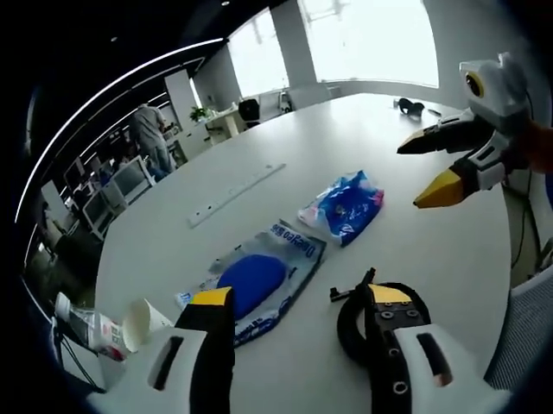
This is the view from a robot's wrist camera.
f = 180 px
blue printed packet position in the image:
(344, 204)
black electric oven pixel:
can't see any black electric oven
